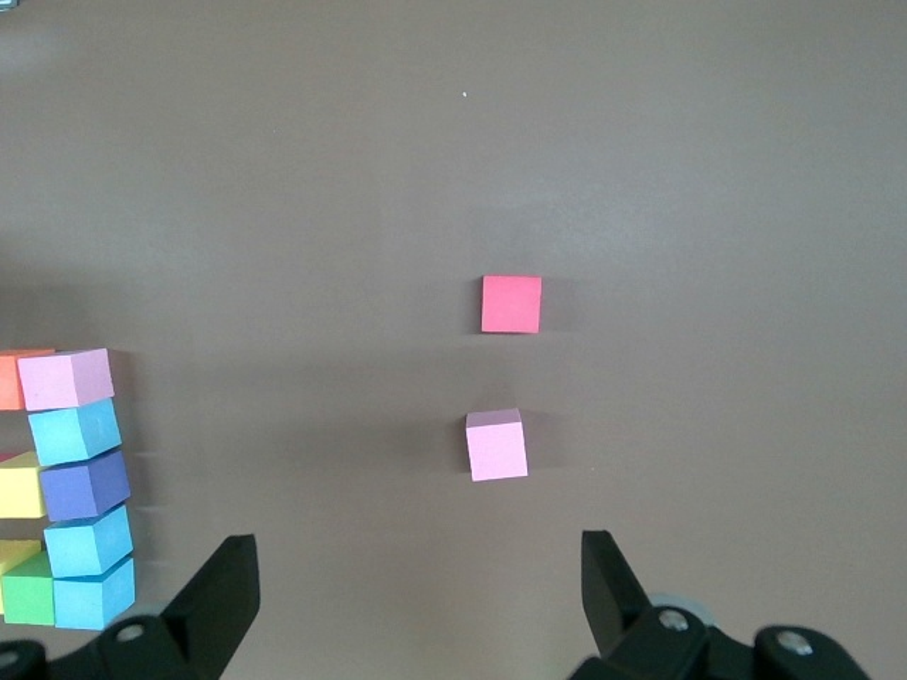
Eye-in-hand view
If the pink cube @ x=496, y=442 were shoved sideways into the light blue block @ x=67, y=435, which side of the pink cube @ x=496, y=442 would take the hit, right or left, as the camera sees it?
left
If this photo were flipped vertically, top to bottom, would the light blue block @ x=67, y=435 be on the left or right side of the pink cube @ x=496, y=442?
left
